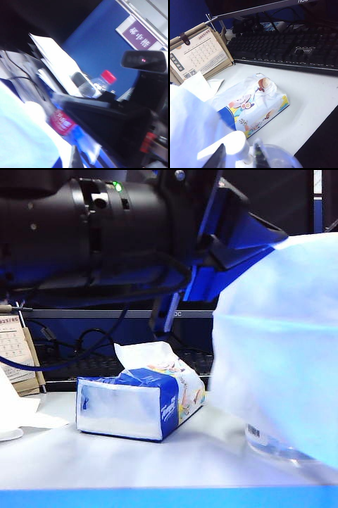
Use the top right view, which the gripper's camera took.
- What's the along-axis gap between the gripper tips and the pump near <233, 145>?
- The forward offset of the pump near <233, 145> from the gripper's fingertips along the tool axis is 1.8 centimeters.
